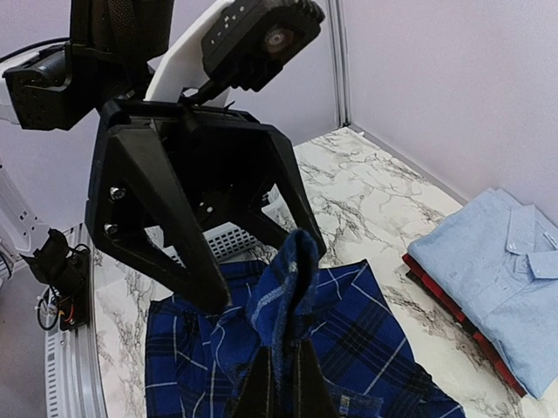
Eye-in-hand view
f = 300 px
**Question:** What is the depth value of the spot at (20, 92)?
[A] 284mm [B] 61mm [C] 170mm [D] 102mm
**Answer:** C

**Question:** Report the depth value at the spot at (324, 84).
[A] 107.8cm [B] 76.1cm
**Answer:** B

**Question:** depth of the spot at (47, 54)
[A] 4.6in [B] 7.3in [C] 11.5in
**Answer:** B

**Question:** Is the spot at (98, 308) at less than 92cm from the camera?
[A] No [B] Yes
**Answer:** B

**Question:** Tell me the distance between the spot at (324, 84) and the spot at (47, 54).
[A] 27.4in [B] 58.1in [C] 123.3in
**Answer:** A

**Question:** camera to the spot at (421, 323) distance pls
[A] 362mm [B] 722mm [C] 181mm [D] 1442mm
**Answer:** A

